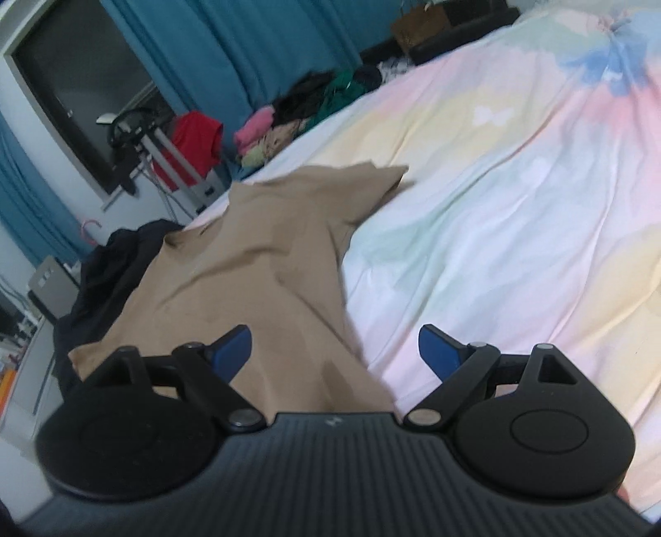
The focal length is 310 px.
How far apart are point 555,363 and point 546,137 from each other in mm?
350

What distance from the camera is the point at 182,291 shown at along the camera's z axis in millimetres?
446

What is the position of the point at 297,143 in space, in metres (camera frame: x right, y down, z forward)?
(-0.086, -0.259, 0.658)

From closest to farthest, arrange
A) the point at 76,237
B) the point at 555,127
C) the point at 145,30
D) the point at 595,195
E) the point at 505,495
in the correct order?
the point at 505,495
the point at 595,195
the point at 555,127
the point at 145,30
the point at 76,237

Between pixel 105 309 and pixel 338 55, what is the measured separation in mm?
1635

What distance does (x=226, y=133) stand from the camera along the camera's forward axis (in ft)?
4.66

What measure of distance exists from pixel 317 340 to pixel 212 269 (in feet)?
0.76

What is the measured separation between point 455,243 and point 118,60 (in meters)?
1.95

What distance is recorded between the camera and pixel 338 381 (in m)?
0.24

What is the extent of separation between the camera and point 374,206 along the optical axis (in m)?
0.38

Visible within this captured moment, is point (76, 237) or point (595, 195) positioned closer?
point (595, 195)

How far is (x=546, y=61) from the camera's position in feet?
1.23

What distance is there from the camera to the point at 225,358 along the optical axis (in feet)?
0.32

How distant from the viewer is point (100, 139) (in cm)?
133.9

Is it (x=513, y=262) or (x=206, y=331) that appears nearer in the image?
(x=513, y=262)

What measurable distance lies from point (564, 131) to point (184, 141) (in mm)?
1342

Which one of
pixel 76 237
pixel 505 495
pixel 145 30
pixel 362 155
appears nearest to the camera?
pixel 505 495

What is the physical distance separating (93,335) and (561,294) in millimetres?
770

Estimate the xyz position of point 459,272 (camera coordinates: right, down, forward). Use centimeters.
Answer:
(10.7, 1.2, 25.3)

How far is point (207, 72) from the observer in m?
1.27

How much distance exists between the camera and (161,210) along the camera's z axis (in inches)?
63.89

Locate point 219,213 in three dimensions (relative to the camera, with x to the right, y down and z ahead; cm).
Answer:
(-25.2, -9.7, 63.4)

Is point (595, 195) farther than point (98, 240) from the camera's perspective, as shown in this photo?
No
